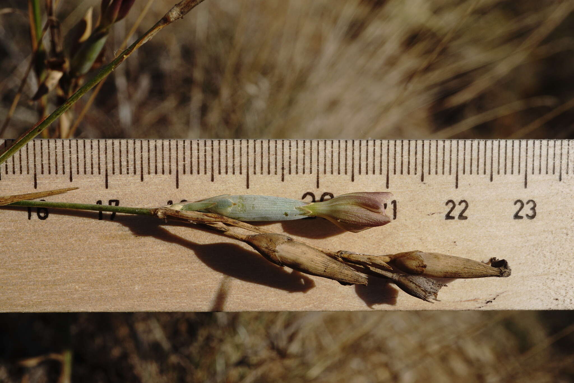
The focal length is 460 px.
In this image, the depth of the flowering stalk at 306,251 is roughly 0.064 meters.
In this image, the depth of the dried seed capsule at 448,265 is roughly 0.067 meters.
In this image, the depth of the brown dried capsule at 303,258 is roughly 0.064 meters.
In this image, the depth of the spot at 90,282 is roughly 0.075 meters.
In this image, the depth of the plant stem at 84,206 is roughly 0.064 meters.
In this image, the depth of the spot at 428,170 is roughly 0.078 meters.
